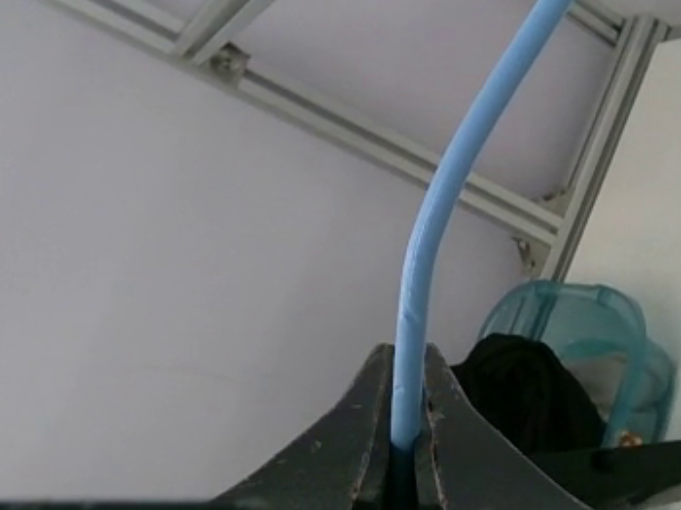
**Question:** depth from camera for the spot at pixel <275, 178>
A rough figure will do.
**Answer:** The camera is 82 cm from the spot at pixel <275, 178>.

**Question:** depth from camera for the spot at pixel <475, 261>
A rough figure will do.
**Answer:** The camera is 90 cm from the spot at pixel <475, 261>.

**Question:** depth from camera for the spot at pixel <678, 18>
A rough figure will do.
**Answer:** The camera is 86 cm from the spot at pixel <678, 18>.

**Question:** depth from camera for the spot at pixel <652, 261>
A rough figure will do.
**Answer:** The camera is 75 cm from the spot at pixel <652, 261>.

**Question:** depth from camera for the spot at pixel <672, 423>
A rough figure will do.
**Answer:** The camera is 65 cm from the spot at pixel <672, 423>.

